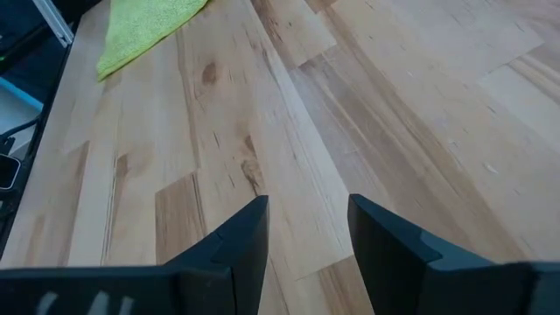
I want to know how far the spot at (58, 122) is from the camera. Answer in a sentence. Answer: From where the picture was taken, the spot at (58, 122) is about 36.1 cm away.
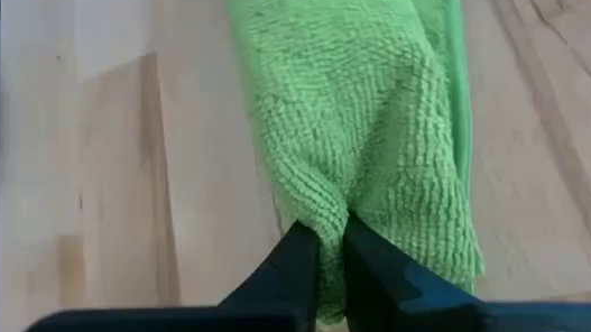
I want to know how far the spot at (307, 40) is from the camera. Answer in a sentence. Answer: From where the picture was taken, the spot at (307, 40) is about 10.8 cm away.
